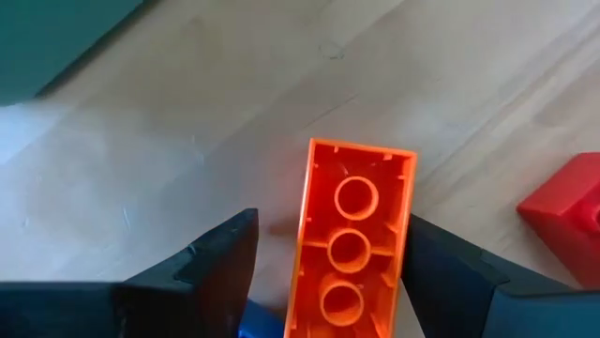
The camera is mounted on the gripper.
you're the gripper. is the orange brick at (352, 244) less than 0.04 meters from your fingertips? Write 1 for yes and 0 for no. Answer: 1
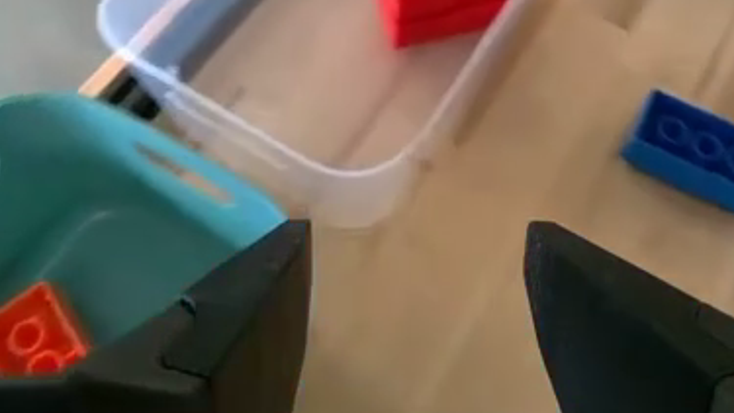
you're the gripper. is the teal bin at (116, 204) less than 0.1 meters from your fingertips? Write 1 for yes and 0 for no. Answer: 0
